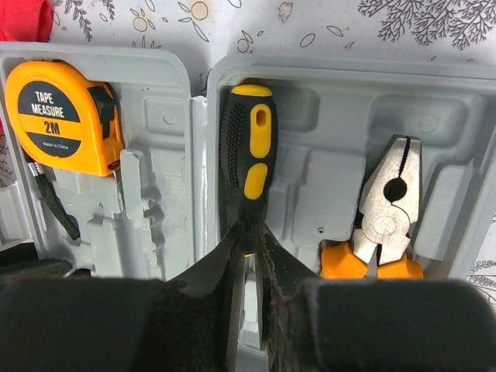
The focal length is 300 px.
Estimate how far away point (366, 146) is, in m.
0.135
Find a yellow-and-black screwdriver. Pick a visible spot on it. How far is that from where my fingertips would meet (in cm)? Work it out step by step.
Where the fingertips would meet: at (249, 227), depth ≈ 14.9 cm
Yellow-and-black screwdriver: at (249, 125), depth ≈ 12.8 cm
Ahead = object depth - fingertip depth = 12.8 - 14.9 = -2.1 cm
Right of the fingertips ≈ 0.0 cm
Down from the fingertips ≈ -4.5 cm
Straight-line distance = √(ahead² + right² + down²) = √((-2.1)² + 0.0² + (-4.5)²) = 5.0 cm
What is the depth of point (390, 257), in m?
0.139
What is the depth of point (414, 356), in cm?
2.9
